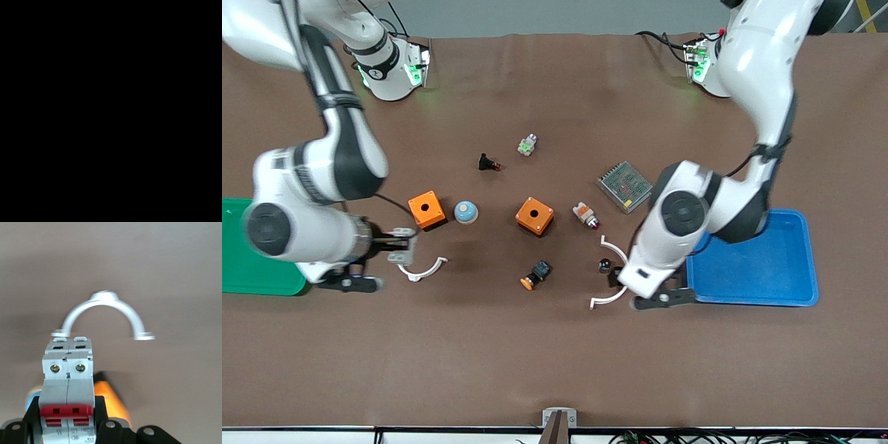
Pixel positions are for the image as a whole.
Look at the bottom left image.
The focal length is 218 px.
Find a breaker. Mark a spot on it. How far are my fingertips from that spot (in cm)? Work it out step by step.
Where the fingertips would meet: at (68, 407), depth ≈ 16.4 cm
Breaker: at (68, 397), depth ≈ 13.6 cm
Ahead = object depth − fingertip depth = 13.6 − 16.4 = -2.8 cm
Right of the fingertips ≈ 0.2 cm
Down from the fingertips ≈ -1.6 cm
Distance = √(ahead² + right² + down²) = √((-2.8)² + 0.2² + (-1.6)²) = 3.2 cm
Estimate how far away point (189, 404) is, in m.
0.399
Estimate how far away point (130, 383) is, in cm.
38.6
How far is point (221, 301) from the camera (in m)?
0.328
